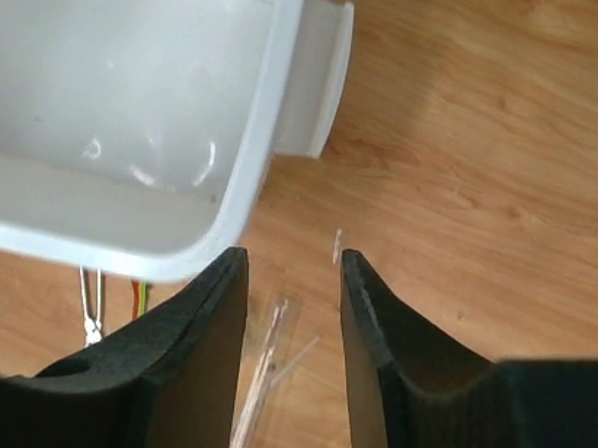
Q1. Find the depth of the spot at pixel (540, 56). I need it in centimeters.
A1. 41.2 centimeters.

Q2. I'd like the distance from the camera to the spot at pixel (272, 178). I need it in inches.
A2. 17.3 inches.

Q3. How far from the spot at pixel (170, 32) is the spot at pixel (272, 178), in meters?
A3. 0.140 meters.

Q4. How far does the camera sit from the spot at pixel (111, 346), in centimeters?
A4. 8.5 centimeters.

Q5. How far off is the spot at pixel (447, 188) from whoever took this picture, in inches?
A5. 16.8 inches.

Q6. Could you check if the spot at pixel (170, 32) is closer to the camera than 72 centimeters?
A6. Yes.

